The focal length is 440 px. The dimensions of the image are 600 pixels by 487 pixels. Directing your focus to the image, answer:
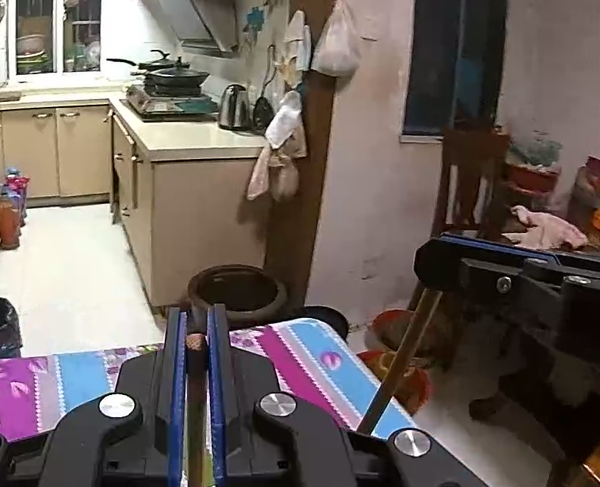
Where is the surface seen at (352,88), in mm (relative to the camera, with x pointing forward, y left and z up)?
(1522, -208, 549)

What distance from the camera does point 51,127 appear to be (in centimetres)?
256.1

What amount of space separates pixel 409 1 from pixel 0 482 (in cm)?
181.6

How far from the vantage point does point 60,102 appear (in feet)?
8.32

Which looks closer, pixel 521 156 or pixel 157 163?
pixel 157 163

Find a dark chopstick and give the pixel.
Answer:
(193, 465)

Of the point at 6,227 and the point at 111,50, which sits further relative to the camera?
the point at 111,50

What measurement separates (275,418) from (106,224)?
2927mm

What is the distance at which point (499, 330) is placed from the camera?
2160 millimetres

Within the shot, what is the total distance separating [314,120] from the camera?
155.4cm

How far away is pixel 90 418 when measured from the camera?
72 millimetres

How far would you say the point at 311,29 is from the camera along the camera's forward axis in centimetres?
144.6

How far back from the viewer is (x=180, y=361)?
0.10 meters

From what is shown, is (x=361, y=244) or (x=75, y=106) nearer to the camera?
(x=361, y=244)

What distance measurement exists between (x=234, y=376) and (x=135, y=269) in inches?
93.38

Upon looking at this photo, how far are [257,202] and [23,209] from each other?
1666mm

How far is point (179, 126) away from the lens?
195.6 centimetres

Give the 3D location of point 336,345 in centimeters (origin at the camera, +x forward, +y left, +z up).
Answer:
(78.9, -7.1, -18.5)
